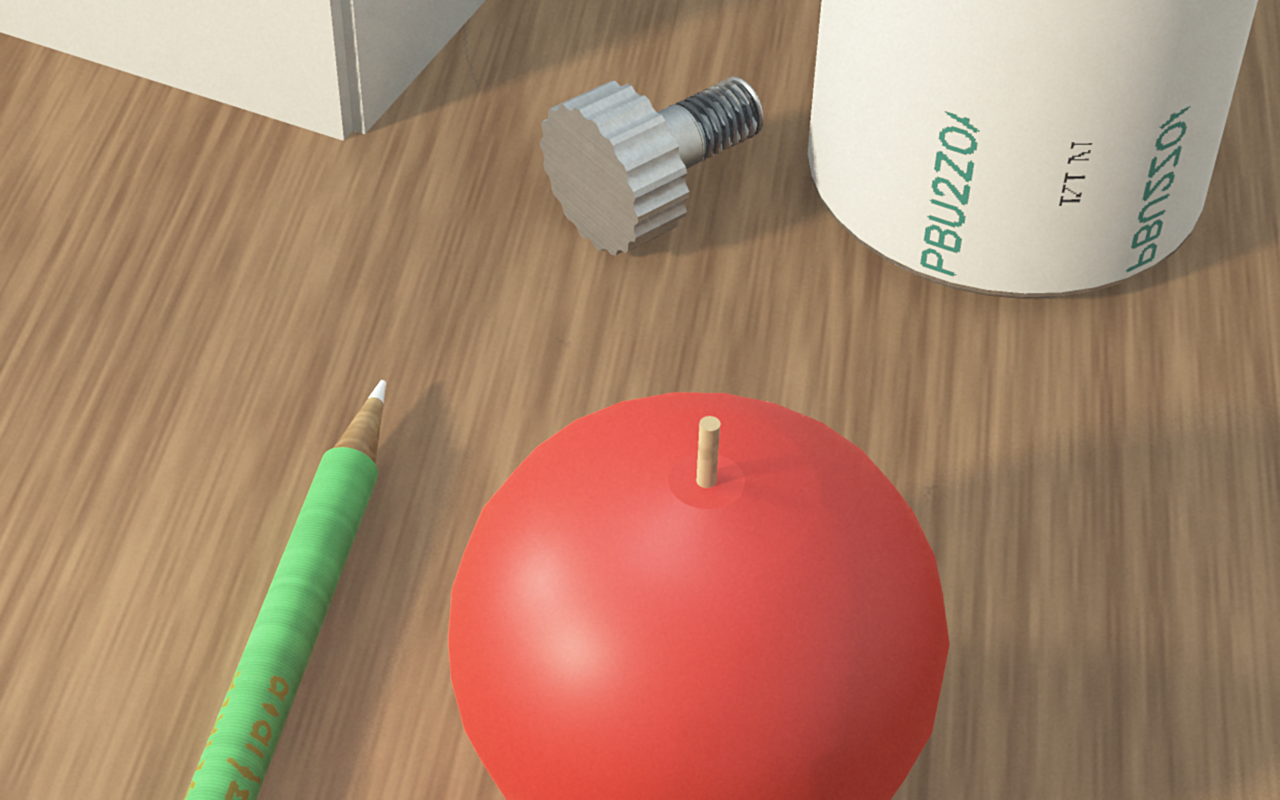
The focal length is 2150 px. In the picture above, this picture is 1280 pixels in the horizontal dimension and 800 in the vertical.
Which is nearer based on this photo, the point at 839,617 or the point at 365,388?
the point at 839,617

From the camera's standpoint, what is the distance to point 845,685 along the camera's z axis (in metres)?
0.261

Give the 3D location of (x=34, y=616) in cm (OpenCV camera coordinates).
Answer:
(-9.2, 3.3, 32.9)

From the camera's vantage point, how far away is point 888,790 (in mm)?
276

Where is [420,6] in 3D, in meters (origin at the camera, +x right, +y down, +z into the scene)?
(-0.043, -0.076, 0.418)

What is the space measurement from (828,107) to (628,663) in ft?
0.503

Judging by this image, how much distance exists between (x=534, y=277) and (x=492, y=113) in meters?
0.049

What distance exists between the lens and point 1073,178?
359 mm

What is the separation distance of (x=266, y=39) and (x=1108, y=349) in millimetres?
165

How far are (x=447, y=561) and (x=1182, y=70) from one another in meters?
0.143

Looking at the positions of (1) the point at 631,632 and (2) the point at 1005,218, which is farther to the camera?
(2) the point at 1005,218

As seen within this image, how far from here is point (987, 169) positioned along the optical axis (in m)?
0.360

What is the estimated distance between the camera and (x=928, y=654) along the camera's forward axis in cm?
27.2

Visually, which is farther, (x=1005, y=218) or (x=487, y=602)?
(x=1005, y=218)

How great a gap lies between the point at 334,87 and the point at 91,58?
0.058m

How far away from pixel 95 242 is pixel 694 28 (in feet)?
0.425

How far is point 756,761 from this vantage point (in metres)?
0.259

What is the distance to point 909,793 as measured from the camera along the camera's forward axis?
0.309m

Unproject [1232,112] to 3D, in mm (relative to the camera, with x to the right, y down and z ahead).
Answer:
(116, -57, 423)

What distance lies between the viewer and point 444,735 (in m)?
0.314

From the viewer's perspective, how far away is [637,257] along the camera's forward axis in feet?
1.278
